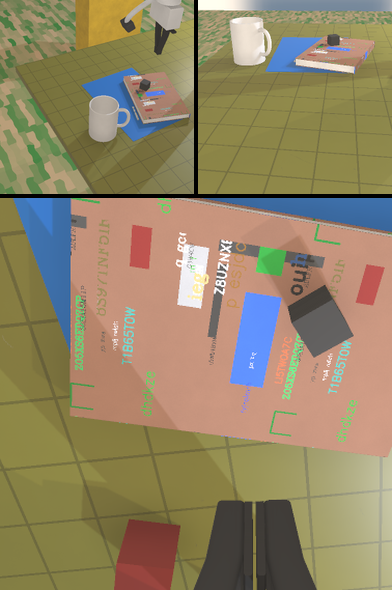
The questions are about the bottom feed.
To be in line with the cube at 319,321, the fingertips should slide 3.9 centimeters to the right.
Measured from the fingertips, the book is 17.0 centimeters away.
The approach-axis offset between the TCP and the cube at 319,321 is 14.3 centimeters.
